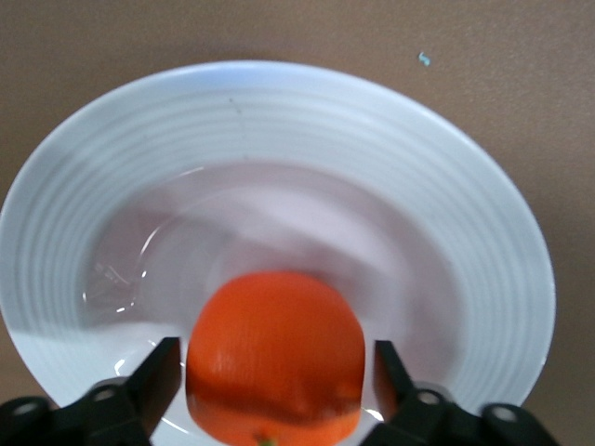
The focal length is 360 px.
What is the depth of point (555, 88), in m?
0.122
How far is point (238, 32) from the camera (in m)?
0.122
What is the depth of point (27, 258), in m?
0.134
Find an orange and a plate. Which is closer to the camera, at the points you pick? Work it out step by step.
Orange: at (275, 360), depth ≈ 11.6 cm
Plate: at (205, 174), depth ≈ 13.6 cm
Comparison: 11.6 < 13.6
Answer: orange
